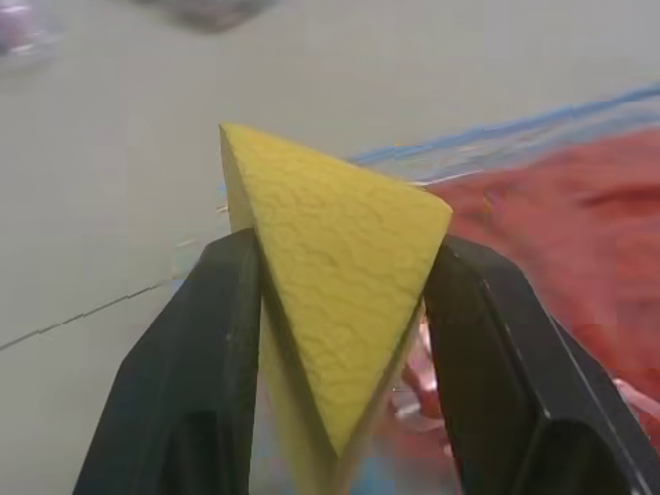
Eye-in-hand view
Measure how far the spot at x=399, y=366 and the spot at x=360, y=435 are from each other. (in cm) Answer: 1.4 centimetres.
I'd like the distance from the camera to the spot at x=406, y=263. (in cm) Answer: 9.0 centimetres.
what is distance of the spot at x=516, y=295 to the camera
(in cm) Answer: 7.5 centimetres.
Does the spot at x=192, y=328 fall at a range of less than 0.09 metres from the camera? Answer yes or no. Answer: Yes.
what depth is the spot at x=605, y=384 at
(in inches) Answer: 2.6 inches.
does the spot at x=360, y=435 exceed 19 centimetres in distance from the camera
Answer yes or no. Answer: No.
